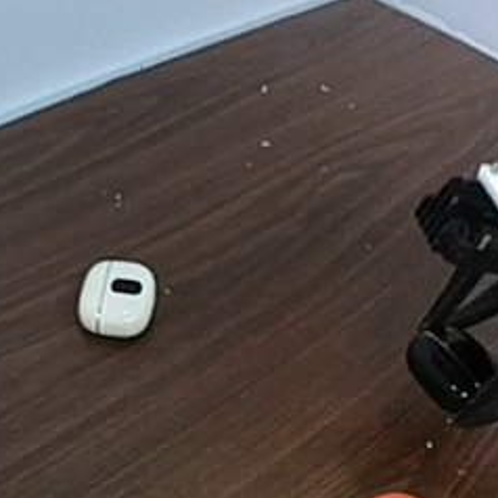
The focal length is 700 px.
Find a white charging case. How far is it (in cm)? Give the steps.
Location: (116, 308)
Opposite edges: (79, 293), (154, 304)
Size in the image = sqrt((154 - 79)**2 + (304 - 293)**2) = 76 px
True size ~ 4.6 cm
Distance = focal length * true size / size in the image = 700 * 4.6 / 76 = 42.4 cm
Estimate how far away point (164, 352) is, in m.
0.418
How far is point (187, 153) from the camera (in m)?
0.574
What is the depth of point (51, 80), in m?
0.648
